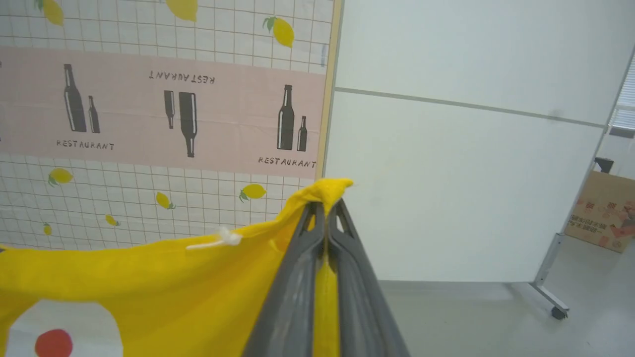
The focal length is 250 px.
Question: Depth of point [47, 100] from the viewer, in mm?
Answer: Around 636 mm

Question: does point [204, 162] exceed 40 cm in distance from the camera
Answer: Yes

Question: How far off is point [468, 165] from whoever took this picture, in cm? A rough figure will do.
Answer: Around 95 cm

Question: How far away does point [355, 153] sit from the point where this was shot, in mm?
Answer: Around 911 mm

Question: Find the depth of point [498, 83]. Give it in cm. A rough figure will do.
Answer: Around 85 cm

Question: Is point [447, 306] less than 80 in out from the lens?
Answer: Yes

